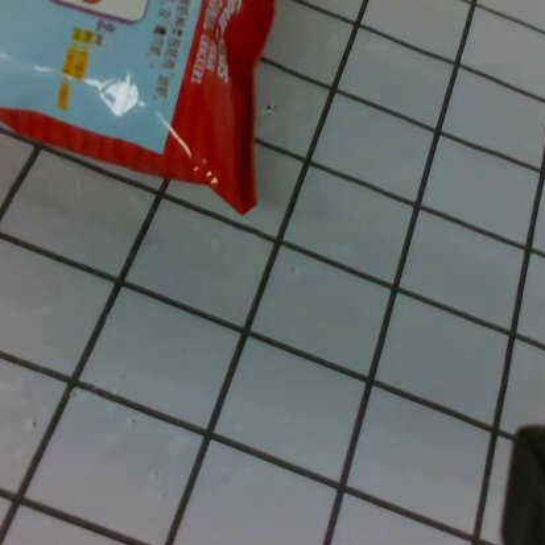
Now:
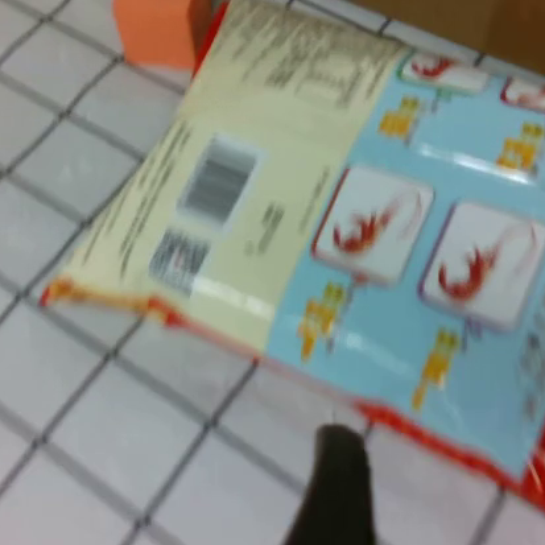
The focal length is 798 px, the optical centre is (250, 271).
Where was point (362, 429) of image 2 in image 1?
[24, 164]
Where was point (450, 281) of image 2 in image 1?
out of view
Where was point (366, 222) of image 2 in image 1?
out of view
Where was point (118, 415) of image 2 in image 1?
out of view
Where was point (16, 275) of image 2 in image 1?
out of view
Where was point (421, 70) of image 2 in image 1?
out of view
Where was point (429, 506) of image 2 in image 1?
[94, 220]
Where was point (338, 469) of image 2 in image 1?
on the gripper
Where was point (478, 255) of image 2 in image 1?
out of view
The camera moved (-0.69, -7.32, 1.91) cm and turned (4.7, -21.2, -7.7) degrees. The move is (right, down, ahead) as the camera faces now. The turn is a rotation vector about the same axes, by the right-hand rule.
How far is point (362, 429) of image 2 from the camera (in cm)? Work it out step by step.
In image 1: (24, 164)
Lens distortion: small
Without the rotation = (24, 164) rotated by (-4.7, 21.2, 7.7) degrees = (336, 224)
Parallax in y = 224 - 429 = -205 px
Pixels from centre = 224 - 271 = -47 px
Depth = (focal length * move down - pixels from centre * move ahead) / parallax = (798 * (-7.32) - (-47) * 1.91) / (-205) = (-5841.36 - (-89.77)) / (-205) = -5751.59 / (-205) = 28.1 cm
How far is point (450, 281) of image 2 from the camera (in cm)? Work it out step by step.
In image 1: out of view, so can't triangulate
Depth: about 24.4 cm
